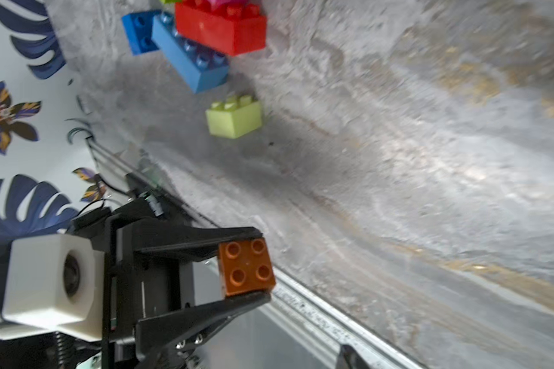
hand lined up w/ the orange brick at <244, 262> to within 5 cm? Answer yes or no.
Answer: Yes
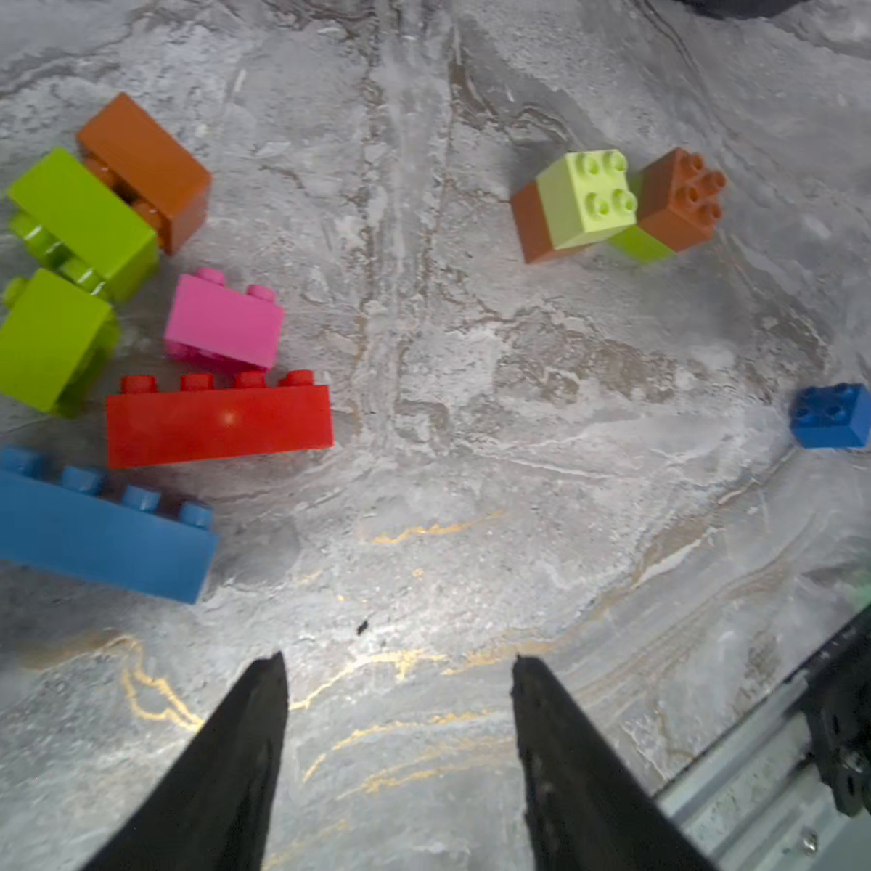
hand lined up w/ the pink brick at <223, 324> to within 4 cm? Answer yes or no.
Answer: No
